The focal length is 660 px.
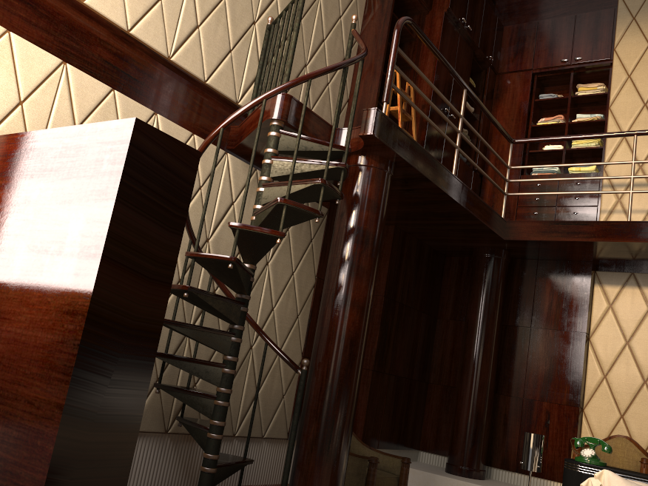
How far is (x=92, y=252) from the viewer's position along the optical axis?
2056mm

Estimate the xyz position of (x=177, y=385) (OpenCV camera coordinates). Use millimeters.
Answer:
(-878, 849, 3919)

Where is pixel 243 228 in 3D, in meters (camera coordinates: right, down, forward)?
(-0.39, -0.07, 3.18)

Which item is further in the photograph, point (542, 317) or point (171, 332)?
point (542, 317)

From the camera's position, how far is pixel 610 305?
551 centimetres

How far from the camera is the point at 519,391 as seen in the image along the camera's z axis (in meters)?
5.64

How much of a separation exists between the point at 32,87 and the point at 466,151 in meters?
4.42

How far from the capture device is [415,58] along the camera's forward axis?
18.9ft

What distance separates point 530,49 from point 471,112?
0.91 m

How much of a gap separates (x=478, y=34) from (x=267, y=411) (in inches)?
161

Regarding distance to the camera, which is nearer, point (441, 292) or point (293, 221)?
point (293, 221)

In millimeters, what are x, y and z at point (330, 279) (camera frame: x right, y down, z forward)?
(37, 214, 3883)

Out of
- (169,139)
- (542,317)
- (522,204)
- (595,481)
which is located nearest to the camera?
(169,139)

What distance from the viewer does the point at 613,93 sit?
5963 mm

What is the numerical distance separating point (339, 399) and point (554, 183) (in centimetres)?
349

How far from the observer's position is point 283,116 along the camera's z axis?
369 cm

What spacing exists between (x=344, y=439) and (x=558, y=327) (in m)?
2.72

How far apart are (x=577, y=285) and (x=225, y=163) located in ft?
10.6

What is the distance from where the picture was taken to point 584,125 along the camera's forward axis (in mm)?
6253

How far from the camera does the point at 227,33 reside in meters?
4.19

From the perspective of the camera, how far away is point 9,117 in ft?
9.93

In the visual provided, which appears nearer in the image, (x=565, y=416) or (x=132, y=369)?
(x=132, y=369)

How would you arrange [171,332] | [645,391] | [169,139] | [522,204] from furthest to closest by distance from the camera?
[522,204], [645,391], [171,332], [169,139]
